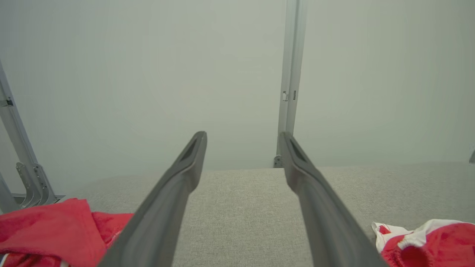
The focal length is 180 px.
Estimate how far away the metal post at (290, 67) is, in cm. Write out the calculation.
Actual size ≈ 6.7 cm
Edges: (282, 67), (300, 69)
Apparent size = √((300 − 282)² + (69 − 67)²) = 18 px
Distance = focal length × actual size ÷ apparent size = 180 × 6.7 ÷ 18 = 67.0 cm
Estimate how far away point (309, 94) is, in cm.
67.7
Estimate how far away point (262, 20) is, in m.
0.58
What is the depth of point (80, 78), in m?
0.60
